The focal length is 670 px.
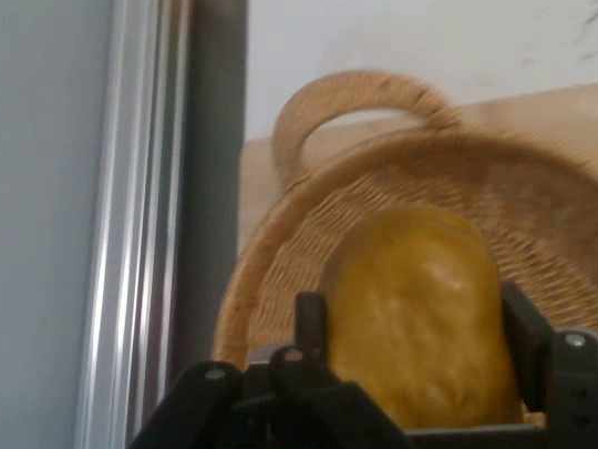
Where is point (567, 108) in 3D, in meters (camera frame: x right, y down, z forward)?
(0.156, -0.068, 0.394)

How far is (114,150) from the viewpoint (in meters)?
0.511

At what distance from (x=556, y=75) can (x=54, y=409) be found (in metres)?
0.389

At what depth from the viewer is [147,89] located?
524 mm

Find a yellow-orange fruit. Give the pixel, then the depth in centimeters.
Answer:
[424,316], 16.1 centimeters

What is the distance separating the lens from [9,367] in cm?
42.5

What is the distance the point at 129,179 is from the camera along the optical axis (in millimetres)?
503

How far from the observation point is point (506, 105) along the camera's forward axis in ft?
1.359

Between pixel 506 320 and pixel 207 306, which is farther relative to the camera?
pixel 207 306

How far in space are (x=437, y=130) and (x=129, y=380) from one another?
0.899ft

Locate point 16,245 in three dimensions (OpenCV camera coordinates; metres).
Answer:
(-0.186, 0.014, 0.439)

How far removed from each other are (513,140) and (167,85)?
0.300 m

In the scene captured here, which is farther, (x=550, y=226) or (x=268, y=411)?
(x=550, y=226)

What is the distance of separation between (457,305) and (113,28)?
1.512ft

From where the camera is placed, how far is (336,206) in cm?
40.1

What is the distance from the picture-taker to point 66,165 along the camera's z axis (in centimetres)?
48.7

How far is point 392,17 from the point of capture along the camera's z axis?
0.479 metres

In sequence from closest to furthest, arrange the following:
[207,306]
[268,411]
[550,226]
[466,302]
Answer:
[268,411], [466,302], [550,226], [207,306]
